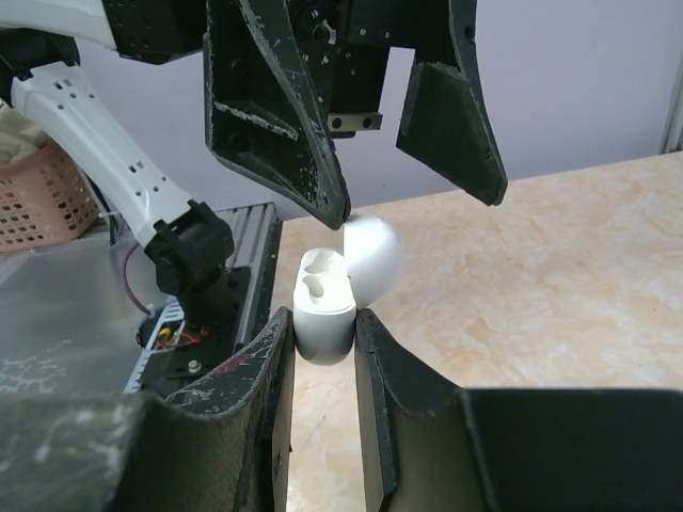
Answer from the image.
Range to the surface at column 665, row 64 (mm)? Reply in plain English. Relative to the camera, the surface at column 665, row 64 sits at a depth of 672 millimetres.
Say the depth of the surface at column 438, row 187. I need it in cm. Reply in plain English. The surface at column 438, row 187 is at a depth of 78.3 centimetres.
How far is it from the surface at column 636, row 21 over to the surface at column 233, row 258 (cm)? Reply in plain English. The distance separating the surface at column 636, row 21 and the surface at column 233, row 258 is roughly 72.2 centimetres.
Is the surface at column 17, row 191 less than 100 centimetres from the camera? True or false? true
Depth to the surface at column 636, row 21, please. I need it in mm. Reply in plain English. Measured from the camera, the surface at column 636, row 21 is 636 millimetres away.
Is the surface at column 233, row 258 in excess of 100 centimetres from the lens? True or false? false
